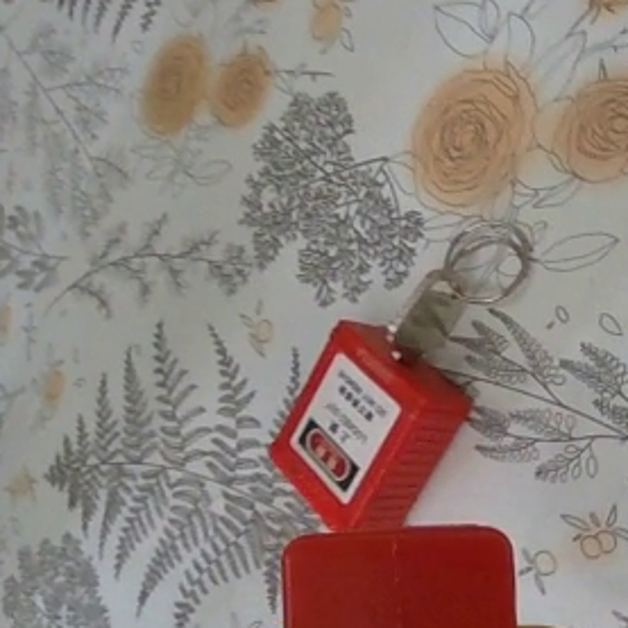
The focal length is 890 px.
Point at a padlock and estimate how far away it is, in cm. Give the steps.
Position in the image: (372, 422)
Endpoints: (322, 519), (479, 224)
Span in the image = sqrt((479 - 322)**2 + (519 - 224)**2) = 334 px
Physical span ~ 8.7 cm
Depth = focal length * physical span / span in the image = 890 * 8.7 / 334 = 23.2 cm
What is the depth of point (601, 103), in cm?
21.7
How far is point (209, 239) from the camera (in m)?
0.31
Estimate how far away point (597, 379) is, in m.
0.21
